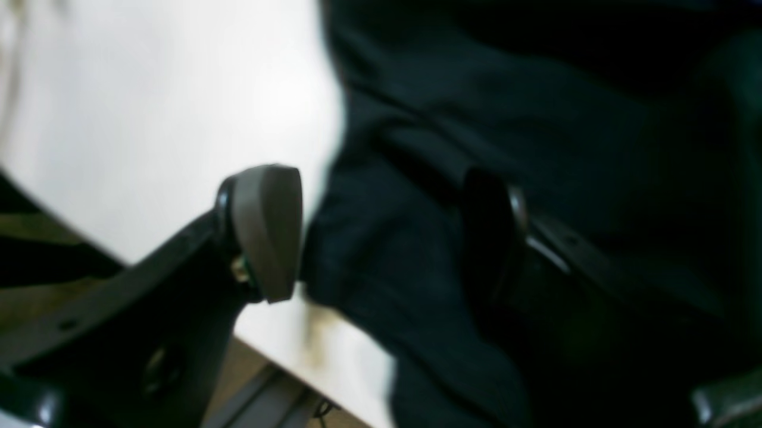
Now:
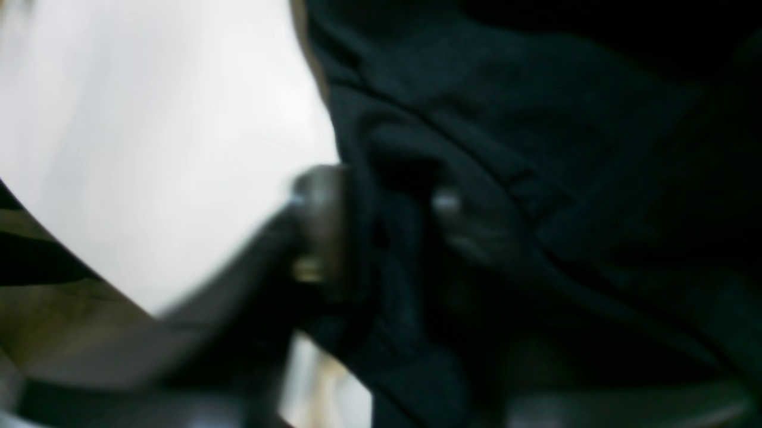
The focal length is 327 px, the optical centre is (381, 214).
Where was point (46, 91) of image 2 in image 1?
[78, 124]
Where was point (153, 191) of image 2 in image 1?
[176, 204]
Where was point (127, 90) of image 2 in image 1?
[148, 121]
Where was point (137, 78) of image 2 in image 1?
[157, 111]
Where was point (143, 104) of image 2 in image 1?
[163, 133]
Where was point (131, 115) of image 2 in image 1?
[154, 142]
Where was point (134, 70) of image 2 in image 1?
[154, 105]
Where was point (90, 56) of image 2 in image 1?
[115, 93]
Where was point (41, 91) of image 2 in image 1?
[73, 124]
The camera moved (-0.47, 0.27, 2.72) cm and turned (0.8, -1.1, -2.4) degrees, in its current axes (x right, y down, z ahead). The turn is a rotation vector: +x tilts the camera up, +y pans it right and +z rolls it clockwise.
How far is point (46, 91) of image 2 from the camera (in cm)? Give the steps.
Match in image 1: (78, 124)
Lens distortion: too large to triangulate
Depth ≈ 12.4 cm
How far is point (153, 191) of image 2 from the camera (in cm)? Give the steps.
Match in image 1: (176, 204)
Lens distortion: small
Without the rotation = (176, 204) rotated by (-0.8, 1.1, 2.4) degrees = (185, 200)
Shift in x = 185 - 153 = 32 px
Pixels from centre = 185 - 381 = -196 px
Depth = (focal length × move right - pixels from centre × move ahead) / shift = (327 × (-0.47) - (-196) × 2.72) / 32 = (-153.69 - (-533.12)) / 32 = 379.43 / 32 = 11.9 cm
